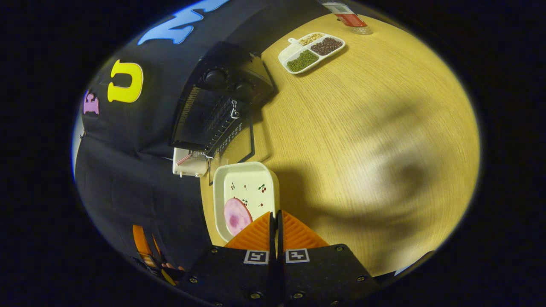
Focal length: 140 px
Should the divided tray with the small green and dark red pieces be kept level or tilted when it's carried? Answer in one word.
Level

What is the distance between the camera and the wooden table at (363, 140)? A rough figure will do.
14 cm

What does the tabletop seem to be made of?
It seems to be made of light-coloured wood or a wood-look laminate.

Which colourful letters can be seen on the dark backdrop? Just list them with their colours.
Yellow U, blue W, pink E

